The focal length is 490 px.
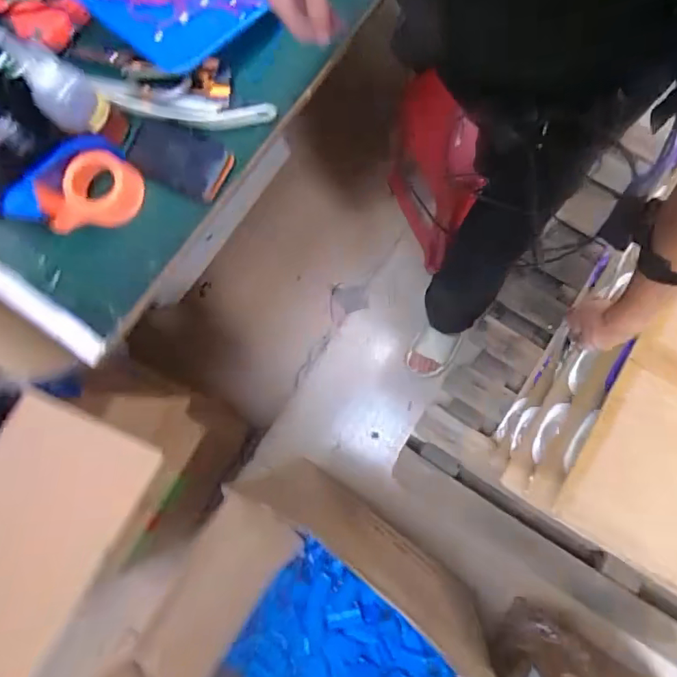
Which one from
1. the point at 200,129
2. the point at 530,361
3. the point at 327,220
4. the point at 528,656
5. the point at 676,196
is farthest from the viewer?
the point at 327,220

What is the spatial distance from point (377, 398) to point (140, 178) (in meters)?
0.810

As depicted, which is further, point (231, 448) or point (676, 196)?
point (231, 448)

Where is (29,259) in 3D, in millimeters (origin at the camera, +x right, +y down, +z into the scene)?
(-373, -98, 659)

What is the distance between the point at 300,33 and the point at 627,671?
1.414 meters

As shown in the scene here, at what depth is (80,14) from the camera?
0.670 m

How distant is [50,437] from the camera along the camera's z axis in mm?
867

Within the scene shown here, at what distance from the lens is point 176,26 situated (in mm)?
653

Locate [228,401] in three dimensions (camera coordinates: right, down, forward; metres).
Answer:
(-0.258, 0.152, 1.258)

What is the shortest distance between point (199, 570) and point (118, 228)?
586 millimetres

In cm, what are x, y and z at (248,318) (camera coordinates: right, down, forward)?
(-22.3, -5.3, 131.6)

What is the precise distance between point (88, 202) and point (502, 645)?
1161 mm

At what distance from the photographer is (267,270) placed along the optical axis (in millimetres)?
1308

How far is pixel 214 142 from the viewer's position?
0.630 meters

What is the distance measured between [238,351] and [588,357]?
0.846m

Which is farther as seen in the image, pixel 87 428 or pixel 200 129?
pixel 87 428

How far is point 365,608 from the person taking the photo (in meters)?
0.983

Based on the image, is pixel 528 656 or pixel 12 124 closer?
pixel 12 124

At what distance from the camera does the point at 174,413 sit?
3.263 feet

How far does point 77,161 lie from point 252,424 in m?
0.787

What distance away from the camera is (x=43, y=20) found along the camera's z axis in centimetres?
69.7

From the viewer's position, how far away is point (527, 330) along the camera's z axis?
1.141 metres

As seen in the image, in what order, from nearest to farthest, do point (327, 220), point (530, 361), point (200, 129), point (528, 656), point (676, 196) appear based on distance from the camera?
point (676, 196) → point (200, 129) → point (528, 656) → point (530, 361) → point (327, 220)
